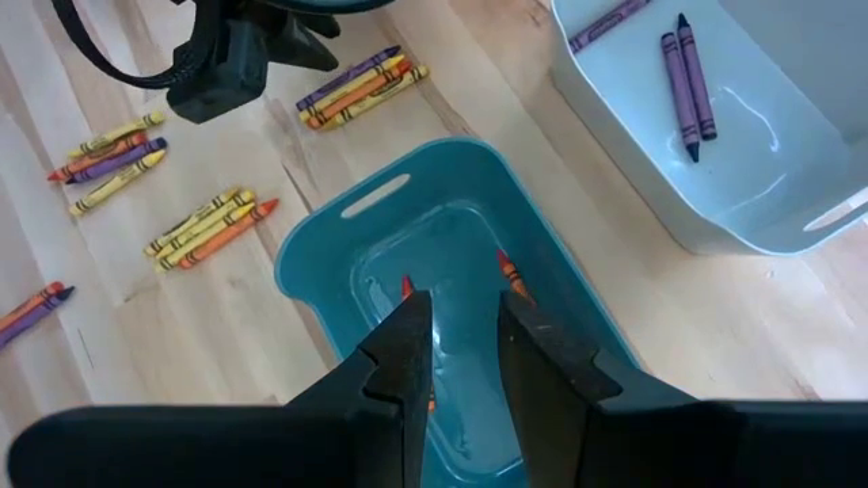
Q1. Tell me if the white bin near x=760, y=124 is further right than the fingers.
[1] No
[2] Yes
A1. [2] Yes

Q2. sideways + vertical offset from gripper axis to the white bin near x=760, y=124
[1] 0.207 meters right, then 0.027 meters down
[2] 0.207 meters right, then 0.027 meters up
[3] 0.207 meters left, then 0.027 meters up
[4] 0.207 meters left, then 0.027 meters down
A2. [2] 0.207 meters right, then 0.027 meters up

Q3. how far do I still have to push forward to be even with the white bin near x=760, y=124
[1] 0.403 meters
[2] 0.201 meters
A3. [2] 0.201 meters

